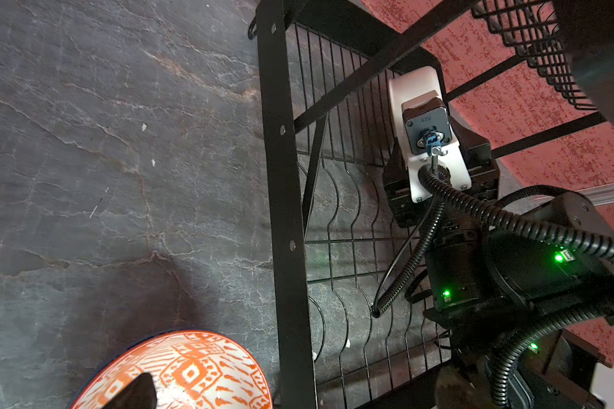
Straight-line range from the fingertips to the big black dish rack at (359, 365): 26.5 centimeters.
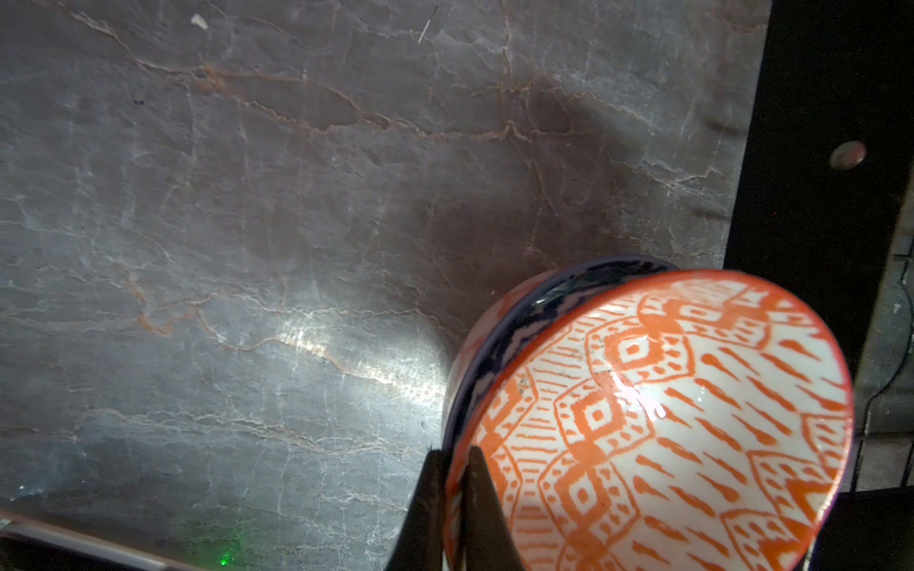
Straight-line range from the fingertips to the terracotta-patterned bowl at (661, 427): 10.1 centimeters.
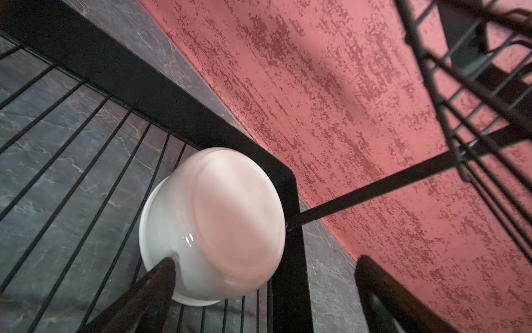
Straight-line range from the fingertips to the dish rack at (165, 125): 15.4 centimeters.
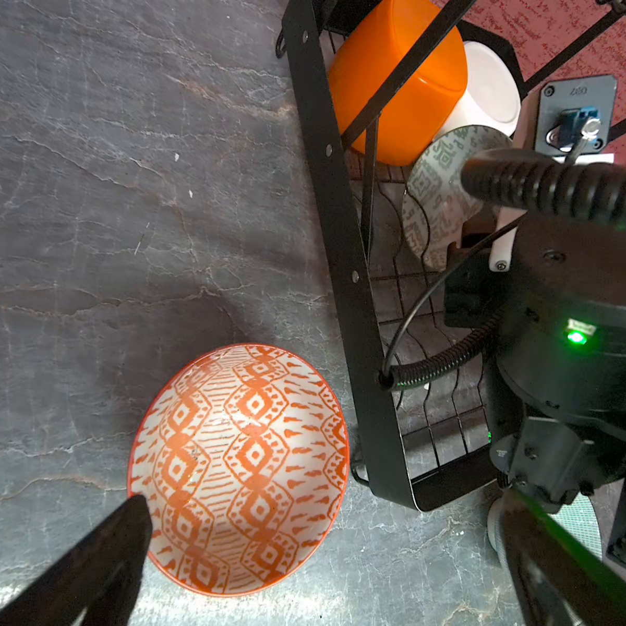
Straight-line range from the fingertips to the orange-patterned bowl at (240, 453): 15.0 centimeters.
